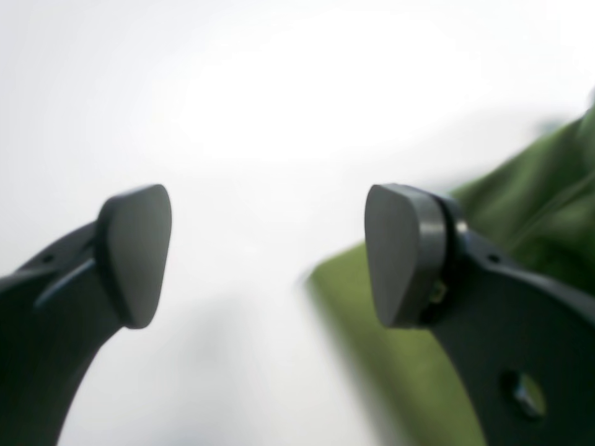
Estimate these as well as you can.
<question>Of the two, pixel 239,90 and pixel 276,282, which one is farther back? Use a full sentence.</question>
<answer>Between pixel 276,282 and pixel 239,90, the one that lies farther from the camera is pixel 239,90.</answer>
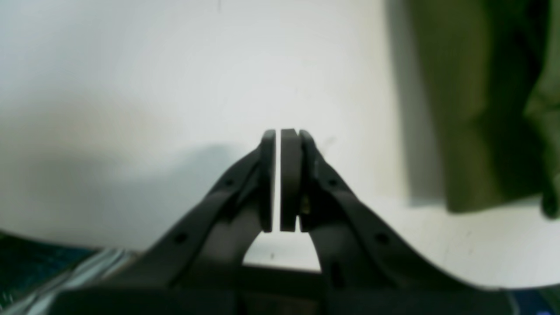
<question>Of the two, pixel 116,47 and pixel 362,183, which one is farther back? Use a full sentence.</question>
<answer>Between pixel 362,183 and pixel 116,47, the one that lies farther from the camera is pixel 116,47.</answer>
